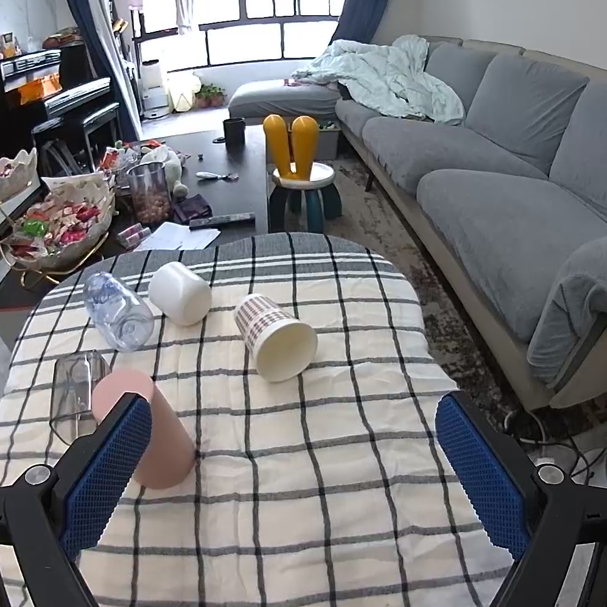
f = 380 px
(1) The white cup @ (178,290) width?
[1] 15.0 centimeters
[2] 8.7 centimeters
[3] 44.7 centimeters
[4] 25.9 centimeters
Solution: [2]
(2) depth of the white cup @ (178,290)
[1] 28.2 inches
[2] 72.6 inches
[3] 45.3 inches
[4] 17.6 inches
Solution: [4]
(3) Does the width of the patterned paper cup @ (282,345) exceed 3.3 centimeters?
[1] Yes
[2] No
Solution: [1]
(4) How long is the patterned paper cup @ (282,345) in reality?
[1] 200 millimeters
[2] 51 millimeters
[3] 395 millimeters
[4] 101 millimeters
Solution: [4]
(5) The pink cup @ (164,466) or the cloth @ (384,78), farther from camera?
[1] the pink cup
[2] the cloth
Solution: [2]
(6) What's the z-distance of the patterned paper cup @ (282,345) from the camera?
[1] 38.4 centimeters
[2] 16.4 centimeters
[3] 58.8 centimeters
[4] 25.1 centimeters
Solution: [1]
